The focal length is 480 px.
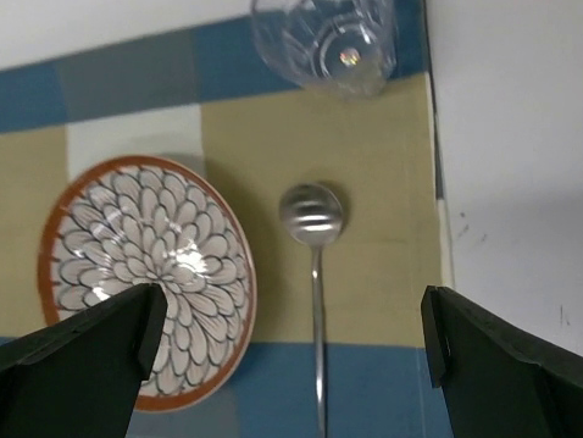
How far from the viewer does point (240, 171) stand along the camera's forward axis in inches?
15.14

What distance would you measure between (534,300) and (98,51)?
40.5 centimetres

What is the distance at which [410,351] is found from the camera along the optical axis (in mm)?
347

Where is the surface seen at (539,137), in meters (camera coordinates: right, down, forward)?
(0.167, -0.055, 0.316)

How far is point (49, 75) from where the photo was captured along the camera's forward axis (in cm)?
44.5

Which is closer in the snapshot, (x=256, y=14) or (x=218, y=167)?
(x=256, y=14)

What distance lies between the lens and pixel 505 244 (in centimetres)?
32.4

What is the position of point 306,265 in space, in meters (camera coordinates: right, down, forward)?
(0.012, 0.036, 0.372)

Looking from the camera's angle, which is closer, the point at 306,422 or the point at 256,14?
the point at 256,14

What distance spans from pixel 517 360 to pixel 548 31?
0.987ft

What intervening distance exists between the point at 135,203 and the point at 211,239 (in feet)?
0.252

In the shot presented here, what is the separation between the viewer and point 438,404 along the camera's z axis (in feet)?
1.115

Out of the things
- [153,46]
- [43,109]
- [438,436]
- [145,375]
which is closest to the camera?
[145,375]

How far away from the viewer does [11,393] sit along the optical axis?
0.264ft

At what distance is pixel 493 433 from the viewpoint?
96 millimetres

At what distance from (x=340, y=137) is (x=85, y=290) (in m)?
0.262

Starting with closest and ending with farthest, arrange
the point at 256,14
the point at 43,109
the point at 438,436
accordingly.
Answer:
1. the point at 256,14
2. the point at 438,436
3. the point at 43,109

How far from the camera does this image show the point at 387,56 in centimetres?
32.7

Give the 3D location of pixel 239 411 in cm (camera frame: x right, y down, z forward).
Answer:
(-4.3, 16.1, 39.5)

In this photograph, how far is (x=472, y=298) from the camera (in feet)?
1.093

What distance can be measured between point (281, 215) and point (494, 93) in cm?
17.3

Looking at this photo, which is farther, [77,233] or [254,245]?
[77,233]

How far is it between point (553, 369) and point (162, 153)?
14.56 inches
